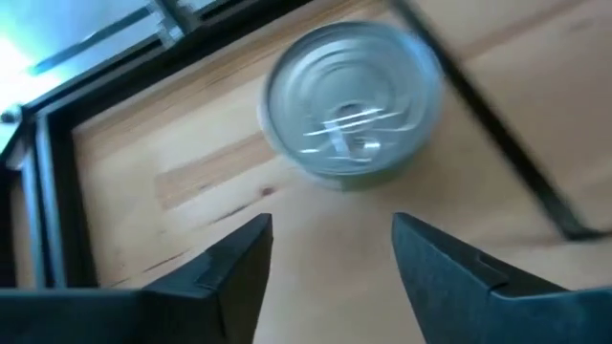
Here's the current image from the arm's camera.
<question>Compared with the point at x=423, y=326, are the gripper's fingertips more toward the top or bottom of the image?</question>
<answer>The gripper's fingertips are closer to the top edge than the point at x=423, y=326.</answer>
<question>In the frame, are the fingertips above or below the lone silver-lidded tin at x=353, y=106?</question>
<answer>The fingertips appear below the lone silver-lidded tin at x=353, y=106 in the frame.</answer>
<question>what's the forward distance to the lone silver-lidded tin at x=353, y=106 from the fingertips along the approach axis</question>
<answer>5.8 cm along the approach axis.</answer>
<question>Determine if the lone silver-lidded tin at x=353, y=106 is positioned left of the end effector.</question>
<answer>no</answer>
